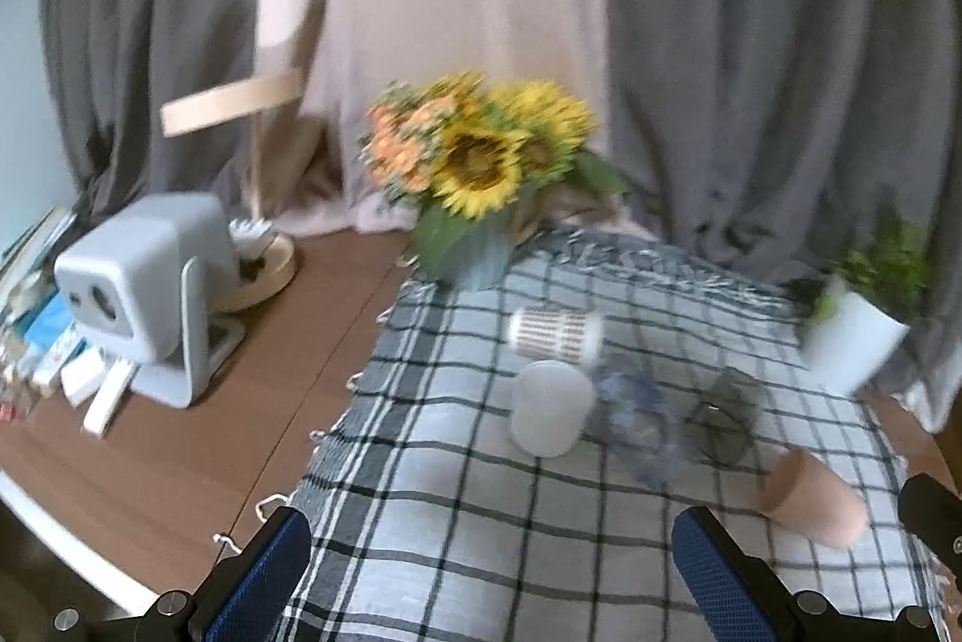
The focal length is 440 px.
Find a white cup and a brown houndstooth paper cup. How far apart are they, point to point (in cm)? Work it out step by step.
White cup: pixel (553, 397), depth ≈ 36.1 cm
Brown houndstooth paper cup: pixel (541, 332), depth ≈ 44.6 cm
Offset across the image ≈ 6.3 cm
Depth offset = 44.6 − 36.1 = 8.5 cm
Total distance = √(offset across the image² + depth offset²) = √(6.3² + 8.5²) = 10.6 cm
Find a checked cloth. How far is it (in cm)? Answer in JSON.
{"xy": [478, 582], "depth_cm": 30.3}
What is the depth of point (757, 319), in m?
0.61
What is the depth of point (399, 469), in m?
0.37
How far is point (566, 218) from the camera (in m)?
0.64
